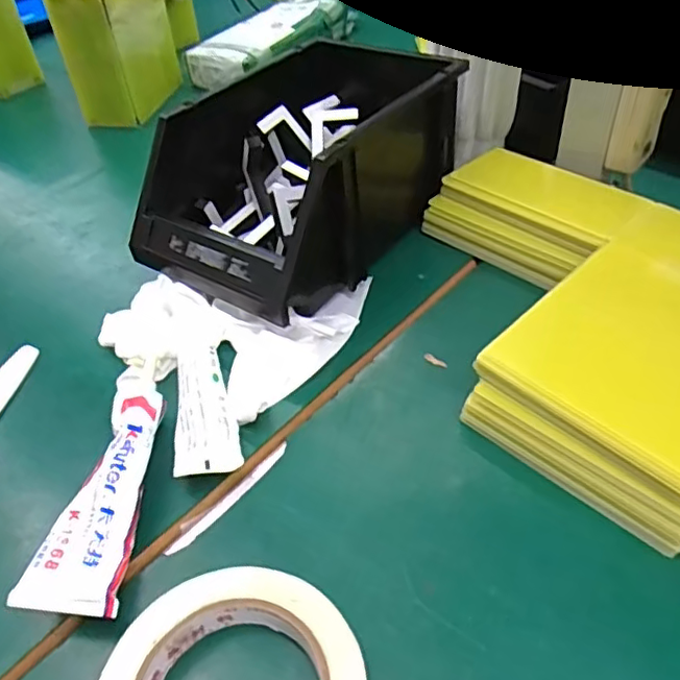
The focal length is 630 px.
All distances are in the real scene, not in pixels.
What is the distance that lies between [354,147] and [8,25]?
2.106 ft

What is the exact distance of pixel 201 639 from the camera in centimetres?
30.0

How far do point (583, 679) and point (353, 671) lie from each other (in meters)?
0.106

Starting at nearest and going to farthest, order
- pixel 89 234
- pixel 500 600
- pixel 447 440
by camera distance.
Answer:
pixel 500 600 < pixel 447 440 < pixel 89 234

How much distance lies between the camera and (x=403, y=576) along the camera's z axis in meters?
0.323

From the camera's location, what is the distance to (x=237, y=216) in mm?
513

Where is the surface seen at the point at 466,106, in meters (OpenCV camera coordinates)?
(0.107, -0.197, 0.530)

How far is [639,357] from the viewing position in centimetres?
37.5

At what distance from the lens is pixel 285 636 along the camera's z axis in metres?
0.302

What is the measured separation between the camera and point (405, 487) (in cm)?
36.1

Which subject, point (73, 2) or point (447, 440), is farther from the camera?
point (73, 2)

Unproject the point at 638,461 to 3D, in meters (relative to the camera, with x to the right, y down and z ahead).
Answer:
(0.154, 0.063, 0.322)

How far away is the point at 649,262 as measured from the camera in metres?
0.408

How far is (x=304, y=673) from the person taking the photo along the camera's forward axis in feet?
0.944

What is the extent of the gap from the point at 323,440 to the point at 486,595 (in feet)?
0.418

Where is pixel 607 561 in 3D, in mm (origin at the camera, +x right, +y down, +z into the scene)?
(138, 114, 322)

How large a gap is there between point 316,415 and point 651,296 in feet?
0.733

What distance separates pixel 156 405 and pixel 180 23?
0.715 metres

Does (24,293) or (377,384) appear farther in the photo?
(24,293)

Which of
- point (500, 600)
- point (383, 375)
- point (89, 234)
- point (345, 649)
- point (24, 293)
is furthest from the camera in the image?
point (89, 234)

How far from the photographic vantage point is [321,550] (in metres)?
0.333

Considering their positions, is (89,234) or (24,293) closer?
(24,293)

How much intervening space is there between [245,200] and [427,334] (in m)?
0.194
